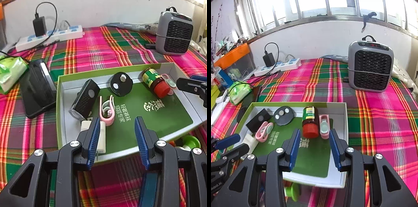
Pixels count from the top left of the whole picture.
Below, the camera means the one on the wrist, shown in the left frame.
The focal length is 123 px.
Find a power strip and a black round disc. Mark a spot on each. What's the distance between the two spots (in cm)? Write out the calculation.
Power strip: pixel (50, 38), depth ≈ 33.7 cm
Black round disc: pixel (121, 84), depth ≈ 21.1 cm
Gap across the image ≈ 27.1 cm
Depth gap = 33.7 - 21.1 = 12.6 cm
Distance = √(gap across the image² + depth gap²) = √(27.1² + 12.6²) = 29.9 cm
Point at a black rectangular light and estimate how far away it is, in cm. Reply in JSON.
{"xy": [85, 101], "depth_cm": 17.1}
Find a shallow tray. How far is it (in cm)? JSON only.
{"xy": [176, 114], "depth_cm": 19.4}
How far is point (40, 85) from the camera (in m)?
0.21
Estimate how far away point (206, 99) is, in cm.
9.4
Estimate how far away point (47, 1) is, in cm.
33.6
